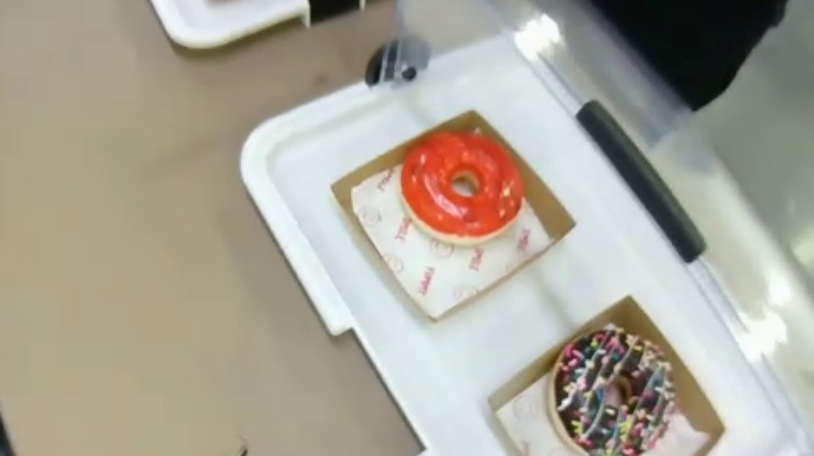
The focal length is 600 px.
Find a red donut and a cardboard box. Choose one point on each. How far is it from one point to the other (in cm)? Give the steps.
Red donut: pixel (443, 164), depth ≈ 44.1 cm
Cardboard box: pixel (544, 204), depth ≈ 45.2 cm
Offset across the image ≈ 8.3 cm
Depth offset = 45.2 - 44.1 = 1.1 cm
Total distance = √(offset across the image² + depth offset²) = √(8.3² + 1.1²) = 8.4 cm
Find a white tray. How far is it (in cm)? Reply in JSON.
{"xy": [440, 368], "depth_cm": 42.5}
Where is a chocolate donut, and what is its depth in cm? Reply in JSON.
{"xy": [610, 381], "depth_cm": 39.8}
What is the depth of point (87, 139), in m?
0.46
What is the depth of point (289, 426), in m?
0.41
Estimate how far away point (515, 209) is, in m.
0.44
